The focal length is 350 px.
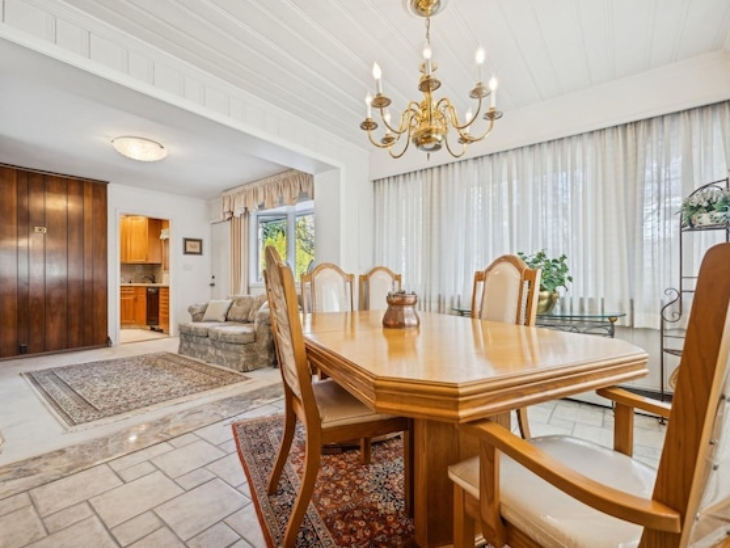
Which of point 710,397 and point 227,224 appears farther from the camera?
point 227,224

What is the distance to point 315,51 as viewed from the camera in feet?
7.94

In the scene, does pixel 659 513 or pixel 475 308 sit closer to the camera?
pixel 659 513

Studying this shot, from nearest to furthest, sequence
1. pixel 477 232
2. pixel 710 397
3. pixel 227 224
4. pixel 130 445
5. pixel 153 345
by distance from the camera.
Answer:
pixel 710 397 → pixel 130 445 → pixel 477 232 → pixel 153 345 → pixel 227 224

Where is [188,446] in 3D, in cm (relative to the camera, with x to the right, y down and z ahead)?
(-107, 104, 209)

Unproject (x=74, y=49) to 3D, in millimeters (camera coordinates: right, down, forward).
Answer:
(-1697, -1309, 2014)

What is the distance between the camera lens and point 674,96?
2565 millimetres

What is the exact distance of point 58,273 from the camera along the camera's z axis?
16.2 ft

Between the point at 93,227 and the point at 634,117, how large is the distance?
6.76m

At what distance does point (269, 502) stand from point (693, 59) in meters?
3.87

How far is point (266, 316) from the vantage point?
410 cm

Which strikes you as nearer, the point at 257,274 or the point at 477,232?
the point at 477,232

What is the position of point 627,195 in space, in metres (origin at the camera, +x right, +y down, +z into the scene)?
(2.13, -0.63, 2.82)

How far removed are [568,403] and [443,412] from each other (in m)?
2.67

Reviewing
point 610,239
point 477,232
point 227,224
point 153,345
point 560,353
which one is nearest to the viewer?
point 560,353

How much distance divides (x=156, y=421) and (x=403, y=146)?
3.59 m

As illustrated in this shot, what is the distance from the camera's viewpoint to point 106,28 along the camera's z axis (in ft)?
6.98

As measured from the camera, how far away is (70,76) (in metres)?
2.12

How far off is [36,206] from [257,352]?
3.83 meters

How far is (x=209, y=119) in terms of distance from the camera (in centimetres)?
268

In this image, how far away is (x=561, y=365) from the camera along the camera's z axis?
94cm

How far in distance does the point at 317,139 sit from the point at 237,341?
2385mm

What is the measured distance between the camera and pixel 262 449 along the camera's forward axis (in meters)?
2.05
